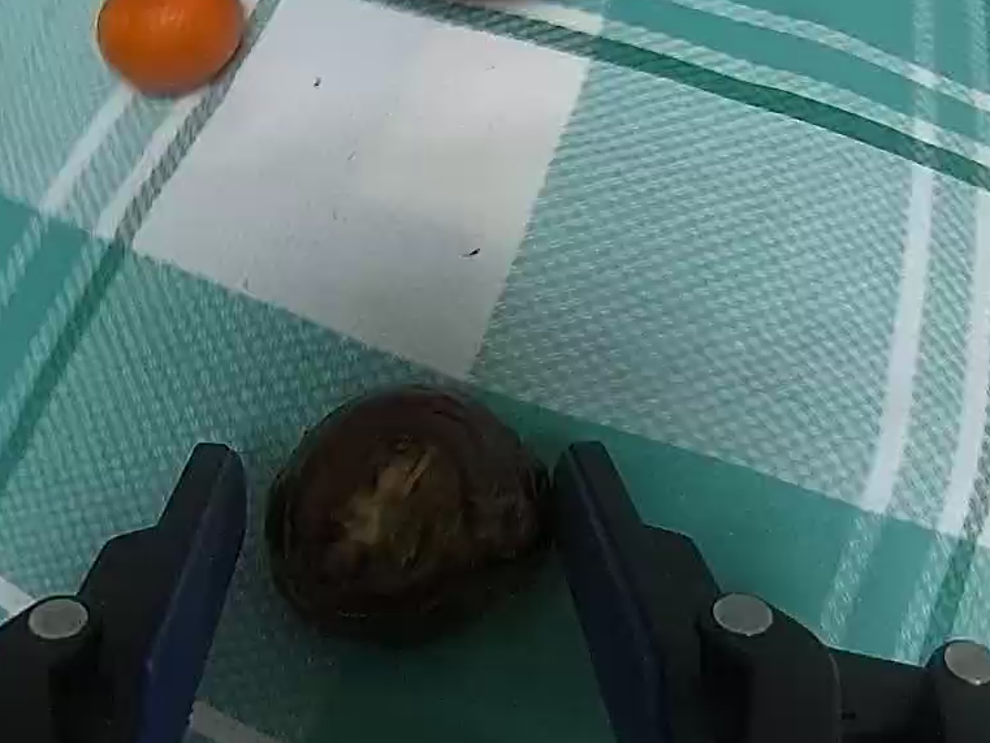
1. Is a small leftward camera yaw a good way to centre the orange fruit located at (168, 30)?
Yes.
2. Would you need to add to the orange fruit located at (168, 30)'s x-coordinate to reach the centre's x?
Yes.
